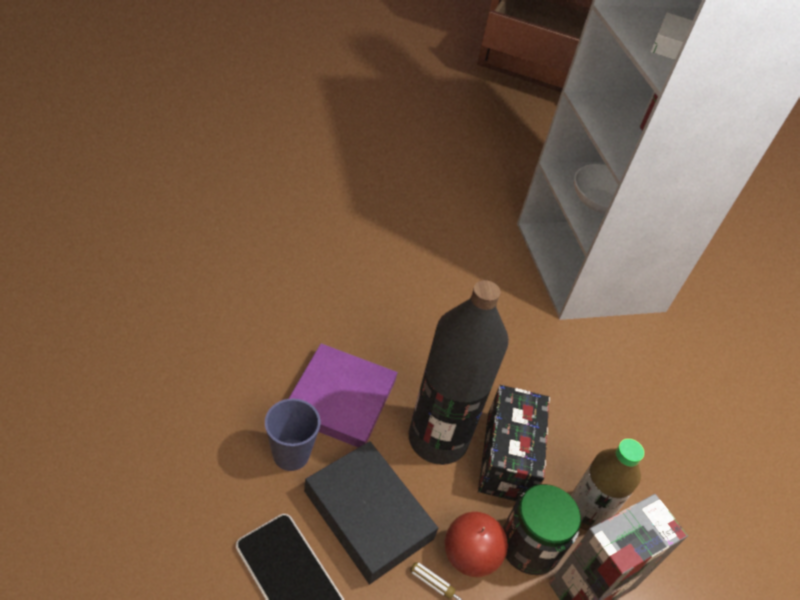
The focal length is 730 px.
Operator: Could you estimate how far point (683,0) is from the camera in centimetres? Return JSON.
Robot: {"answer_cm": 107.2}
Operator: Now determine: point (246,52) or the box located at (619,553), which is farther from the camera? Return JSON.
Robot: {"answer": "point (246,52)"}
Operator: Estimate the camera's range to the bottle located at (608,483). Measure in centimetres. Return JSON.
Robot: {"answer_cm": 88.6}
Operator: Quick one: depth of point (443,23) in centimetres? Return JSON.
Robot: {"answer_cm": 186.1}
Operator: depth of point (508,530)
Measure in centimetres. Return JSON.
Robot: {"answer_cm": 89.9}
